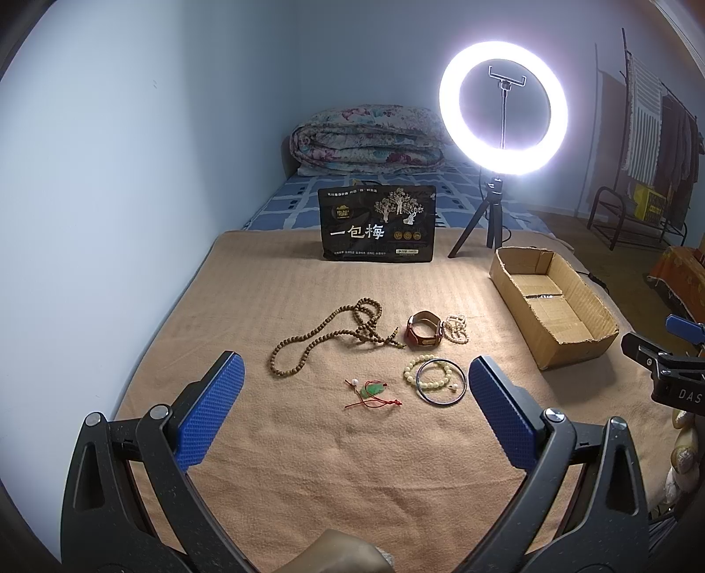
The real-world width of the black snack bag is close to 159 mm.
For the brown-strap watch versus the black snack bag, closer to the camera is the brown-strap watch.
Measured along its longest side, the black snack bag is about 233 mm.
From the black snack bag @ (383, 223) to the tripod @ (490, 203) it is 230 mm.
